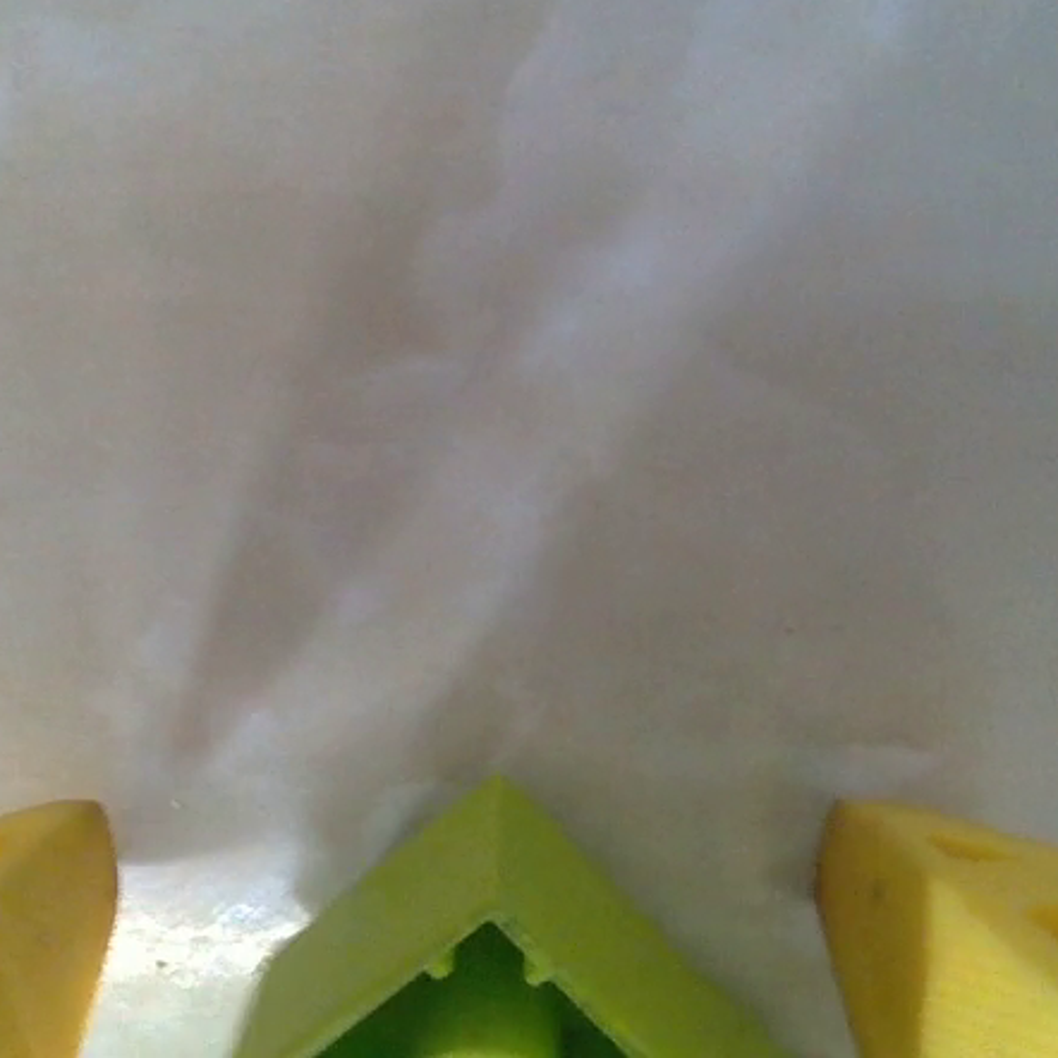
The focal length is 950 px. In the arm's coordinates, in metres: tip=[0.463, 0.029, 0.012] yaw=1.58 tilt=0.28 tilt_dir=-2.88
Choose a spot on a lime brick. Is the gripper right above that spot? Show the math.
Lime brick: pixel (499, 917)
Spot straight below the gripper: (468, 849)
Offset right in the image ≈ 0.003 m
Offset up in the image ≈ 0.008 m (measured in the arm's xy plane; from this camera angle, the point appears below the landing spot)
Image right, in the arm's axes = (cos(yaw), sin(yaw)) = (cos(1.58), sin(1.58)) = (-0.009, 1.000)
Image up, in the arm's axes = (-sin(yaw), cos(yaw)) = (-1.000, -0.009)
Move = offset right · image right + offset up · image up = 0.003 · (-0.009, 1.000) + 0.008 · (-1.000, -0.009) = (-0.008, 0.003) m
Goal = tip + move = (0.463, 0.029) + (-0.008, 0.003) = (0.455, 0.032) m
Length of the move = √((-0.008)² + 0.003²) = 0.009 m
Lined up (within 0.02 m)? 0.009 < 0.02, so yes
